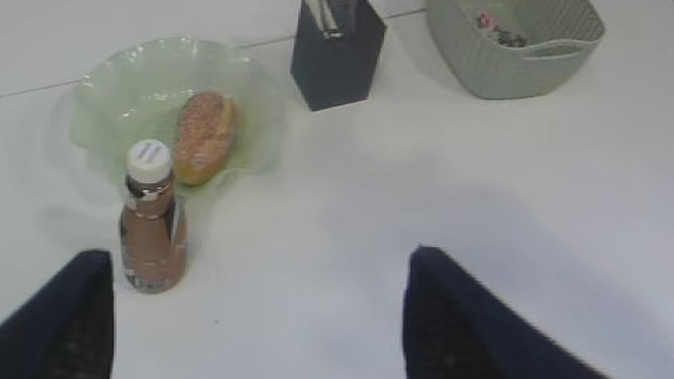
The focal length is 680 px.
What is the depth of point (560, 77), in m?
0.78
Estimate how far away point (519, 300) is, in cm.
62.3
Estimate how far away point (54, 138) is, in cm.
72.4
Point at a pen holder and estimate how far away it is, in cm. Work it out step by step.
Position in the image: (339, 39)
Opposite edges: (296, 43), (378, 57)
Apparent size = sqrt((378 - 296)^2 + (57 - 43)^2) = 83 px
Physical size: about 9.2 cm
Depth = focal length * physical size / apparent size = 680 * 9.2 / 83 = 75.4 cm
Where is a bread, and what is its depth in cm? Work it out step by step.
Position in the image: (207, 120)
Opposite edges: (198, 185), (212, 91)
Apparent size = sqrt((212 - 198)^2 + (185 - 91)^2) = 95 px
Physical size: about 9.6 cm
Depth = focal length * physical size / apparent size = 680 * 9.6 / 95 = 68.7 cm
